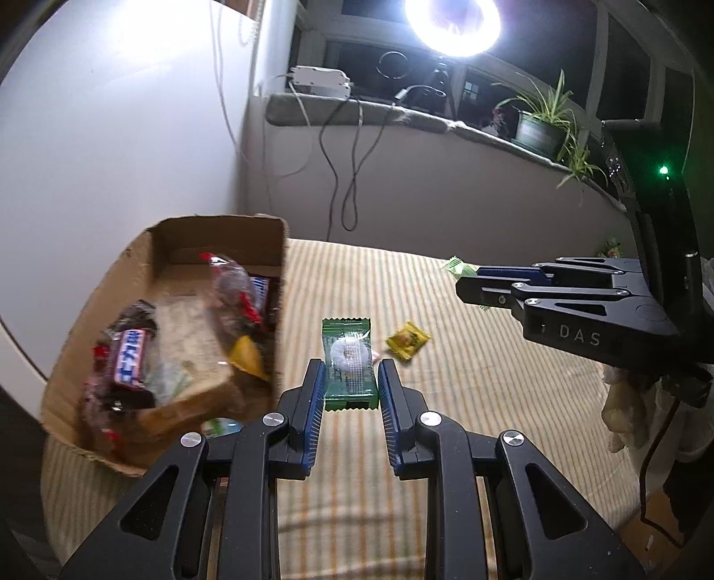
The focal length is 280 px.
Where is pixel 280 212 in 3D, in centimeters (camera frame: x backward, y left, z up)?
(-66.9, 18.4, 21.6)

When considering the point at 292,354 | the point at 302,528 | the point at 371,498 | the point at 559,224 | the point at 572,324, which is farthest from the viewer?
the point at 559,224

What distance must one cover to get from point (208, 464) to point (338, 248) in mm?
324

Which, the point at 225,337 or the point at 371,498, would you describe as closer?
the point at 371,498

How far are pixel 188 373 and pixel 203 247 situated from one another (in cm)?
18.2

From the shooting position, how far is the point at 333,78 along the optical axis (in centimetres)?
50.6

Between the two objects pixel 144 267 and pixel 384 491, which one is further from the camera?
pixel 144 267

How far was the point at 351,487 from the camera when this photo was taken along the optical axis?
15.2 centimetres

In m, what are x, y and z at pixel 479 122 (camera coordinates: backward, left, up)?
(-1.061, -0.638, 0.864)

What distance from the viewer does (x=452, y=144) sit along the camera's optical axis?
0.542 metres

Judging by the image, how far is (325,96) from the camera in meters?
0.543

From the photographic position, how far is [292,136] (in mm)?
545

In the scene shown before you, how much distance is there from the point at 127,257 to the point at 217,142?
1.103 feet

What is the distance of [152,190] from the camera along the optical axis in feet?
0.905

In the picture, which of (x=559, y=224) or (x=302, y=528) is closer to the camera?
(x=302, y=528)

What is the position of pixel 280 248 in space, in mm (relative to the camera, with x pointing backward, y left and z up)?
(-298, 80, 54)

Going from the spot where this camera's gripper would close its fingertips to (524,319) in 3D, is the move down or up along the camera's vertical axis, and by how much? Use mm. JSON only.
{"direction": "up", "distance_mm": 24}

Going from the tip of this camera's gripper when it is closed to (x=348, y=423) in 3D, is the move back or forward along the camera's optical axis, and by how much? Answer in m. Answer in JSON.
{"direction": "forward", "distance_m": 0.060}

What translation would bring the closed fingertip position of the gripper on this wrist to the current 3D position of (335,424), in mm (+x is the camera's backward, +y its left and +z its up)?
(-57, 12, -60)

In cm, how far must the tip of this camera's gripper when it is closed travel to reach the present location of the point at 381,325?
14.5

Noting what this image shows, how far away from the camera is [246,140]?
21.20 inches

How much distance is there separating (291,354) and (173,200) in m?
0.311

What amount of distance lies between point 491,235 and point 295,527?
77.5 cm

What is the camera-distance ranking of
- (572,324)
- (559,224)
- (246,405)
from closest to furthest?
(572,324) < (246,405) < (559,224)

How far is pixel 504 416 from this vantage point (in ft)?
0.680

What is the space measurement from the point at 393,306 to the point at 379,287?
0.104ft

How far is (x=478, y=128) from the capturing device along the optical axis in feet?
3.421
